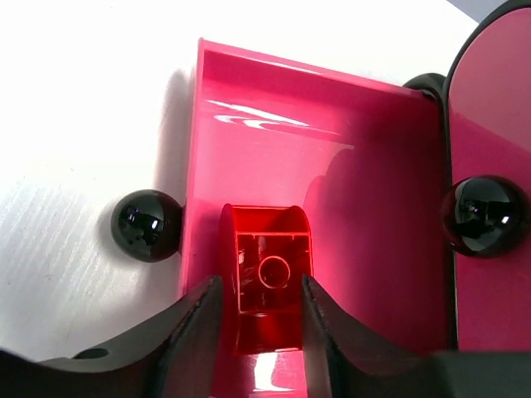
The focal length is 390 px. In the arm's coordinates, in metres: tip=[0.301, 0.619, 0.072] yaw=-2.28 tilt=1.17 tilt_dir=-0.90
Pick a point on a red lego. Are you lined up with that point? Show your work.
Red lego: pixel (268, 268)
Where the gripper would land if it went straight down: (258, 285)
Error right in the image ≈ 0.003 m
Error up in the image ≈ 0.007 m
Image right, in the arm's axes = (cos(yaw), sin(yaw)) = (cos(-2.28), sin(-2.28)) = (-0.651, -0.759)
Image up, in the arm's axes = (-sin(yaw), cos(yaw)) = (0.759, -0.651)
Move = error right × image right + error up × image up = 0.003 × (-0.651, -0.759) + 0.007 × (0.759, -0.651) = (0.003, -0.007) m
Target = tip + move = (0.301, 0.619) + (0.003, -0.007) = (0.304, 0.612) m
Distance to move = √(0.003² + (-0.007)²) = 0.008 m
Lined up (within 0.02 m)? 0.008 < 0.02, so yes
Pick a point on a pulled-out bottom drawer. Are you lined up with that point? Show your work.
Pulled-out bottom drawer: pixel (375, 187)
Where the gripper would land if it went straight down: (258, 285)
Error right in the image ≈ 0.082 m
Error up in the image ≈ 0.065 m
Image right, in the arm's axes = (cos(yaw), sin(yaw)) = (cos(-2.28), sin(-2.28)) = (-0.651, -0.759)
Image up, in the arm's axes = (-sin(yaw), cos(yaw)) = (0.759, -0.651)
Move = error right × image right + error up × image up = 0.082 × (-0.651, -0.759) + 0.065 × (0.759, -0.651) = (-0.004, -0.105) m
Target = tip + move = (0.301, 0.619) + (-0.004, -0.105) = (0.297, 0.514) m
Distance to move = √((-0.004)² + (-0.105)²) = 0.105 m
Lined up (within 0.02 m)? 0.105 ≥ 0.02, so no
